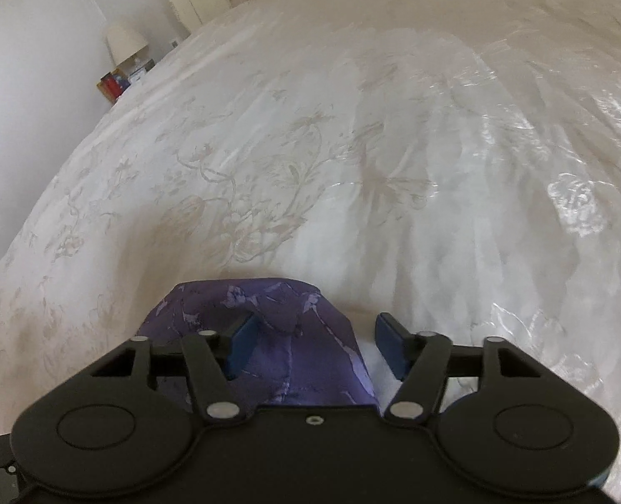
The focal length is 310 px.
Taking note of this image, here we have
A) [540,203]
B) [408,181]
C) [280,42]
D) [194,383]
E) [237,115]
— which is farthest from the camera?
[280,42]

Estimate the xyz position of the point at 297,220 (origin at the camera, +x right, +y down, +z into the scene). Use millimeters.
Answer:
(-8, -19, 189)

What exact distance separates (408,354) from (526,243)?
9.0 centimetres

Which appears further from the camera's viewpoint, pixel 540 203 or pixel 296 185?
pixel 296 185

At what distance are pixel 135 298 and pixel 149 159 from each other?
22.0 cm

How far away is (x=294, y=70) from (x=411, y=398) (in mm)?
384

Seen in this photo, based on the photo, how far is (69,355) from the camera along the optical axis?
21.7 centimetres

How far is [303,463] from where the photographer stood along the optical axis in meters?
0.04

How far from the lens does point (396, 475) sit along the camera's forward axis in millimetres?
40

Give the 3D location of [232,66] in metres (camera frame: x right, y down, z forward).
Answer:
(-0.133, -0.312, 0.444)

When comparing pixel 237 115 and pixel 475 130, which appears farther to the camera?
pixel 237 115

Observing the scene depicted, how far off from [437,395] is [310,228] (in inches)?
5.23

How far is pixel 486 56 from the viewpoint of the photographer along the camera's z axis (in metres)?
0.23

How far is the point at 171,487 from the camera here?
35 mm

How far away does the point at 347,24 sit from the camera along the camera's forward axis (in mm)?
391

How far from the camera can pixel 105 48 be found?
970 mm

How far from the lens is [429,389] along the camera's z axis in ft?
0.21
